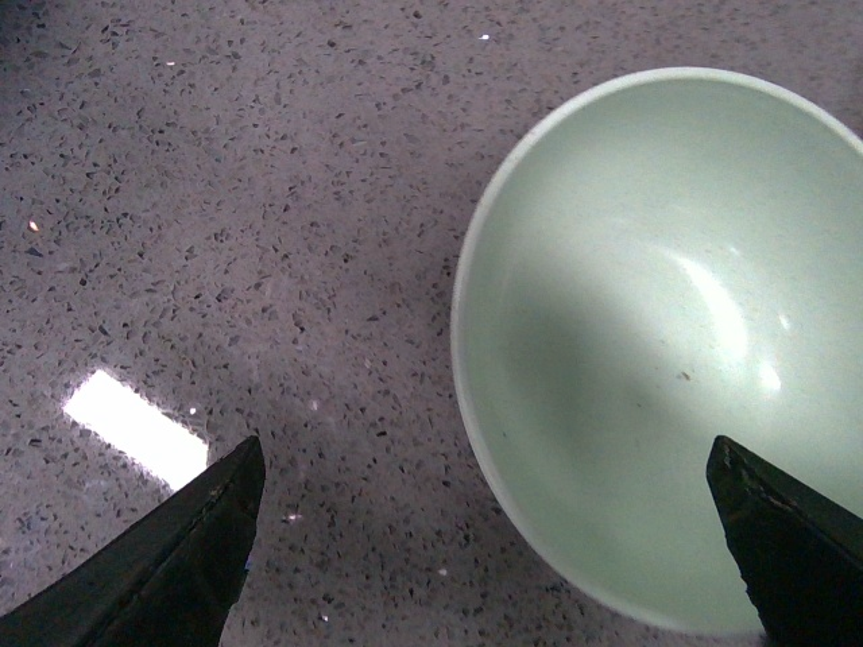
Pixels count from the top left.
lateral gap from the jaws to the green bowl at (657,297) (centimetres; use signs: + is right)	+6.5
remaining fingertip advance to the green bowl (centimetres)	8.1
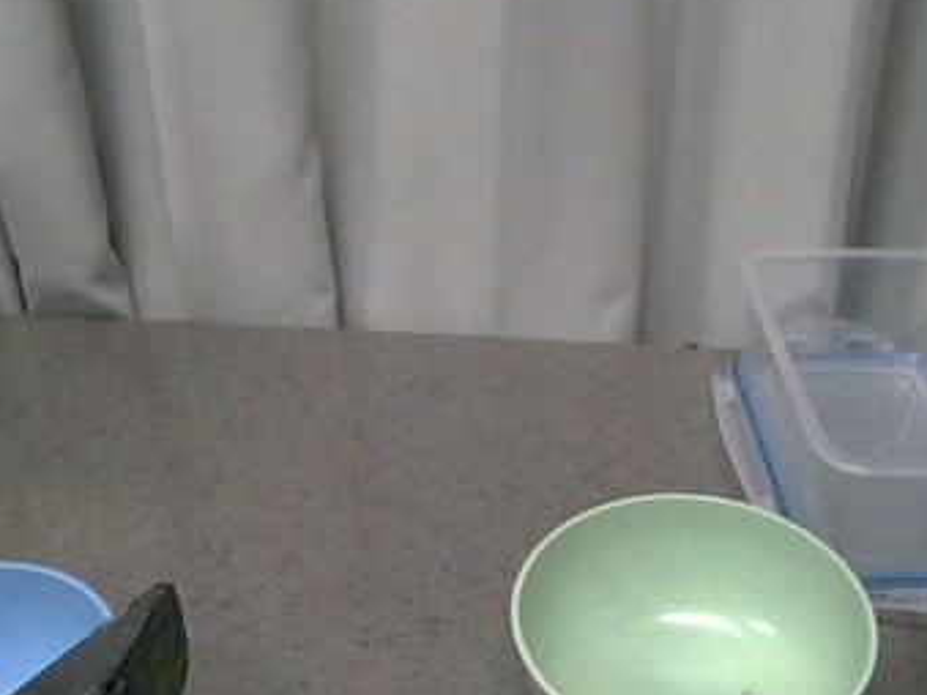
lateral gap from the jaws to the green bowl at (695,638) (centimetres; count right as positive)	+6.2
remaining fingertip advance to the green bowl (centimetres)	25.7
